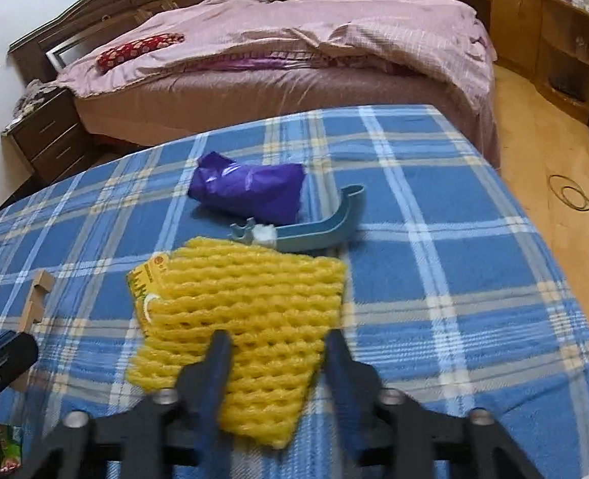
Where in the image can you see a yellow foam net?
(255,308)

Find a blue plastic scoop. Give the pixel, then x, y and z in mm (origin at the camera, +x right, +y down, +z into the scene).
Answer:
(321,227), at (14, -6, 163)

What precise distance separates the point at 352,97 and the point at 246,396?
670mm

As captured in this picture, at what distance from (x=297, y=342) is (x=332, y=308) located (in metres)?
0.022

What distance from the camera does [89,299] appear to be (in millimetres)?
164

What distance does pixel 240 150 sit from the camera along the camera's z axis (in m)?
0.247

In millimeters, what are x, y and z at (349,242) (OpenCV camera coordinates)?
(29, 1, 164)

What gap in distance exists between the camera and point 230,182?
182 millimetres

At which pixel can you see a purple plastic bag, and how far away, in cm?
(250,191), 17.7 cm

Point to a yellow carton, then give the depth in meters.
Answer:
(141,283), 0.145 meters

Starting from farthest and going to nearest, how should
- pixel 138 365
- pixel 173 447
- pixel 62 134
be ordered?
pixel 62 134
pixel 138 365
pixel 173 447

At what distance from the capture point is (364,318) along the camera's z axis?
0.134 m

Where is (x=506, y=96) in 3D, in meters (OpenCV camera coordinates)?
(1.386, -0.945, 1.527)

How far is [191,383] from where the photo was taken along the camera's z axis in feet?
0.274

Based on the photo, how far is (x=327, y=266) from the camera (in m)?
0.142

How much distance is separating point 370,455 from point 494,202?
0.566 ft

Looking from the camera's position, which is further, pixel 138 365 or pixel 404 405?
pixel 138 365

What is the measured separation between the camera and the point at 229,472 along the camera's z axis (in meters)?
0.094

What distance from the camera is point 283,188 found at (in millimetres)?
174

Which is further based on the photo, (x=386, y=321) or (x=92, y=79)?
(x=92, y=79)

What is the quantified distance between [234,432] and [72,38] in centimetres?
227.8
